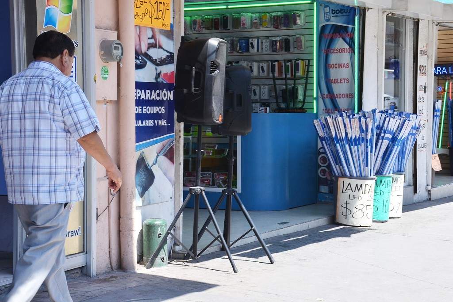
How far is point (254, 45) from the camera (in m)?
10.297
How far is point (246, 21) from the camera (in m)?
10.234
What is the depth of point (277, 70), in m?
10.250
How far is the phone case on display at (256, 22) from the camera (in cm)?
1025.8
